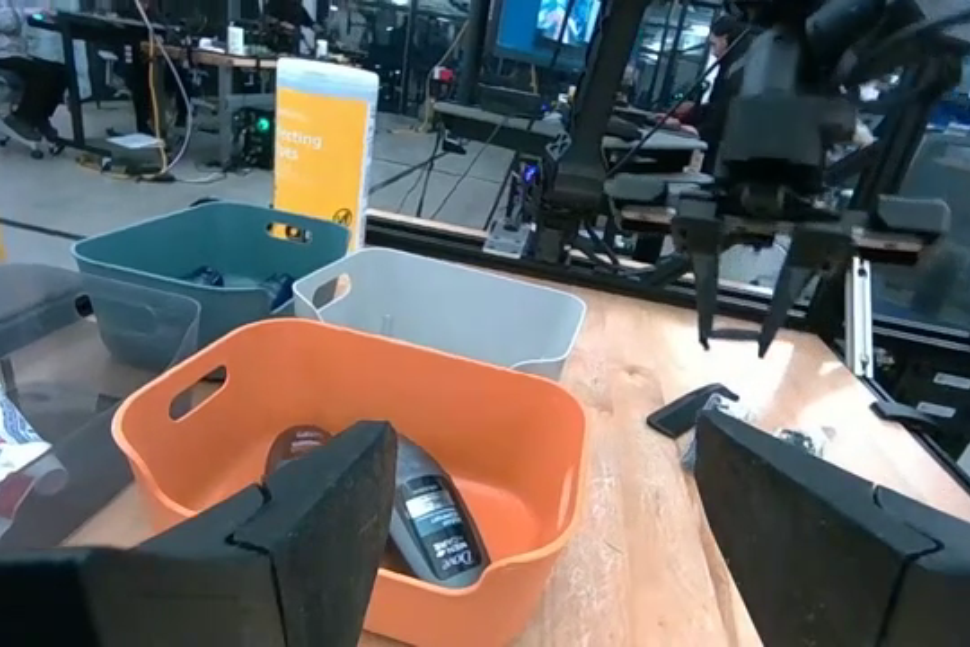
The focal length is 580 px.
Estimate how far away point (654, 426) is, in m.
0.462
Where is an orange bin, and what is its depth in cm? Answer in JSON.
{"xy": [315, 374], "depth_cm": 35.6}
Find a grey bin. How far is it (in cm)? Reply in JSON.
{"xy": [462, 311], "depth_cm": 50.6}
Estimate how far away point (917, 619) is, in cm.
5.7
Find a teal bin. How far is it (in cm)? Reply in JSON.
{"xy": [252, 241], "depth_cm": 56.8}
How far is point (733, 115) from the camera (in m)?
0.311
